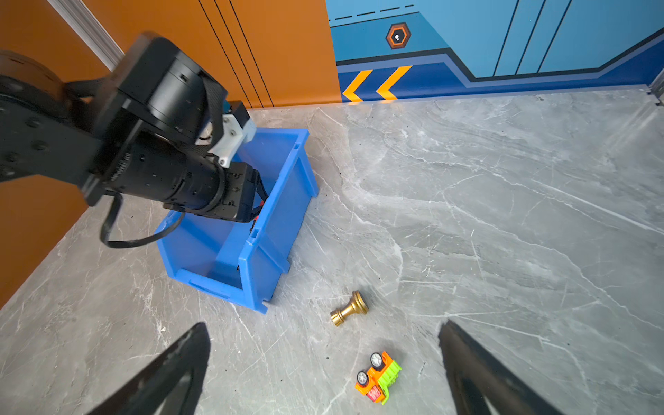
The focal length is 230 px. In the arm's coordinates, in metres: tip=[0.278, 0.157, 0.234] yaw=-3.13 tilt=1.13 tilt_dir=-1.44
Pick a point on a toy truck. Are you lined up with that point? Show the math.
Toy truck: pixel (379, 377)
Spot straight below the gripper: (369, 368)
Gap right in the image: about 0.012 m
Gap up in the image: about -0.009 m
Image right, in the arm's axes = (cos(yaw), sin(yaw)) = (cos(-3.13), sin(-3.13)) = (-1.000, -0.012)
Image up, in the arm's axes = (-sin(yaw), cos(yaw)) = (0.012, -1.000)
Move = gap right * image right + gap up * image up = 0.012 * (-1.000, -0.012) + (-0.009) * (0.012, -1.000) = (-0.012, 0.009) m
Target = tip + move = (0.278, 0.157) + (-0.012, 0.009) = (0.266, 0.166) m
Length of the move = sqrt((-0.012)^2 + 0.009^2) = 0.015 m
Lined up (within 0.02 m)? 0.015 < 0.02, so yes
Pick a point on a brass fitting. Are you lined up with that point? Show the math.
Brass fitting: pixel (350, 308)
Spot straight below the gripper: (369, 368)
Gap right in the image: about -0.015 m
Gap up in the image: about 0.058 m
Image right, in the arm's axes = (cos(yaw), sin(yaw)) = (cos(-3.13), sin(-3.13)) = (-1.000, -0.012)
Image up, in the arm's axes = (-sin(yaw), cos(yaw)) = (0.012, -1.000)
Move = gap right * image right + gap up * image up = -0.015 * (-1.000, -0.012) + 0.058 * (0.012, -1.000) = (0.016, -0.058) m
Target = tip + move = (0.278, 0.157) + (0.016, -0.058) = (0.294, 0.099) m
Length of the move = sqrt(0.016^2 + (-0.058)^2) = 0.060 m
Lined up (within 0.02 m)? 0.060 >= 0.02, so no
